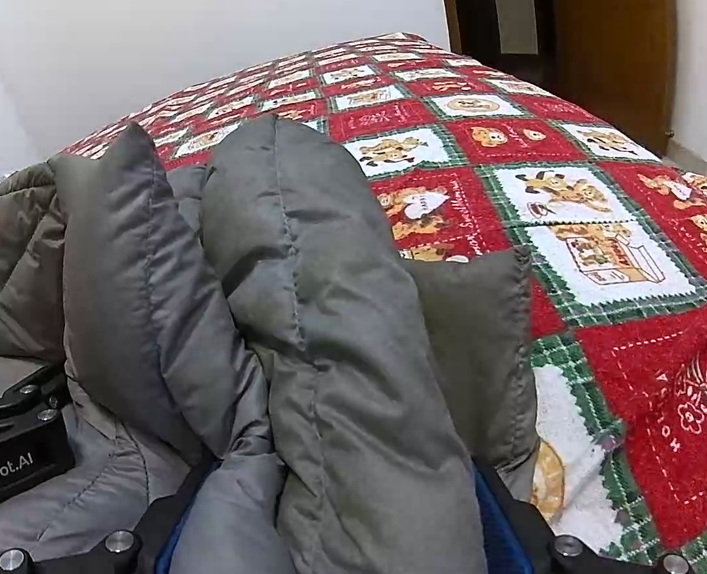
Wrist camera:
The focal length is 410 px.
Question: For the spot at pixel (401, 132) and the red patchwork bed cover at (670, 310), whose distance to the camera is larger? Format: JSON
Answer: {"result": "spot at pixel (401, 132)"}

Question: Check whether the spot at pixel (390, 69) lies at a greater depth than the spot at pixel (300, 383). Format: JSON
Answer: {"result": true}

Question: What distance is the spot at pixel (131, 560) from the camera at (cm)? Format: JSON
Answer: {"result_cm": 5.5}

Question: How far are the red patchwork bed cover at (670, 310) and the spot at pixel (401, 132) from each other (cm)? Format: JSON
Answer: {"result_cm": 25.2}

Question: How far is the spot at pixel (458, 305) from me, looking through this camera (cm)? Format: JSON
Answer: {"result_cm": 11.7}

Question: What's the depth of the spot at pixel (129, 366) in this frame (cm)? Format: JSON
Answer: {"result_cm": 10.2}

